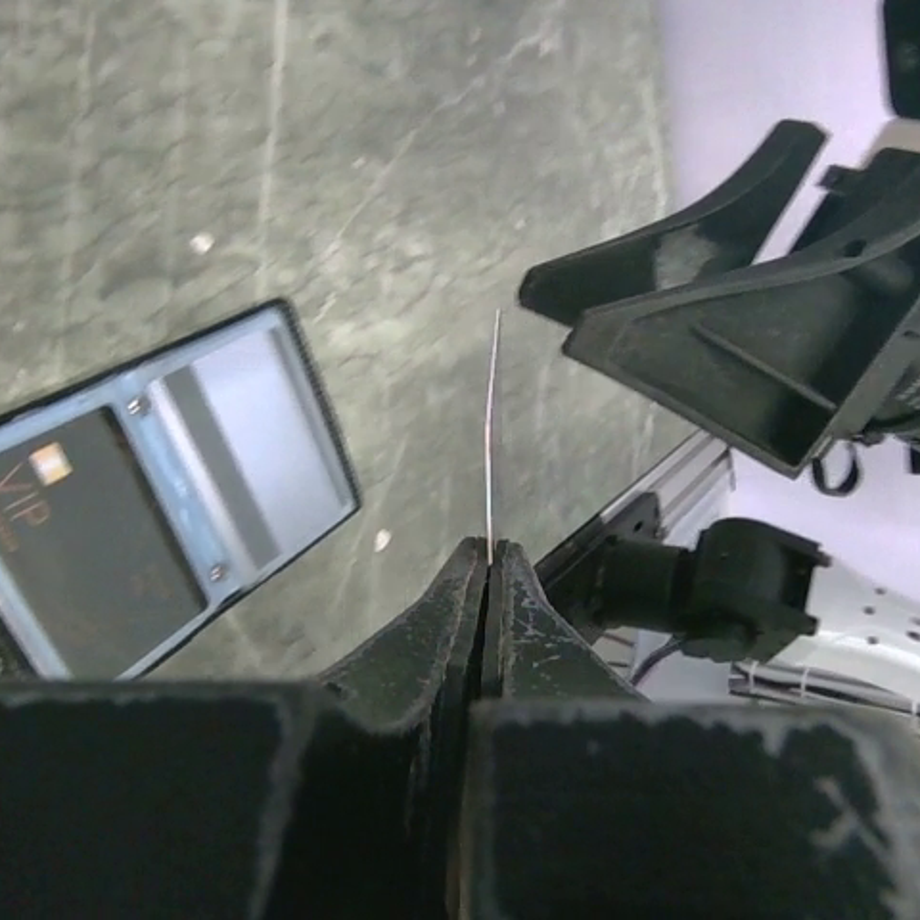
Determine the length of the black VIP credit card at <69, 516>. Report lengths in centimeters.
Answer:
8.3 cm
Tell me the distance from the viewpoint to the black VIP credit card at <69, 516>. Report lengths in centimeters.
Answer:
24.2 cm
